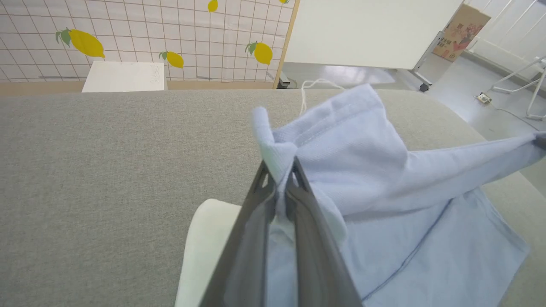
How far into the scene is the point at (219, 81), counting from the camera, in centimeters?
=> About 88.7 centimeters.
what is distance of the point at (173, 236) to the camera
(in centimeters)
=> 19.3 centimeters or so.
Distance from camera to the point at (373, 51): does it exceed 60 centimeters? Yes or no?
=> Yes.
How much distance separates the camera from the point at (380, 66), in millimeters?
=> Roughly 1391 millimeters from the viewpoint.
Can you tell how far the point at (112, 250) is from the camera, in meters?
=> Around 0.175 meters.
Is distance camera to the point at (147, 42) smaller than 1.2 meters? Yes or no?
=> Yes.
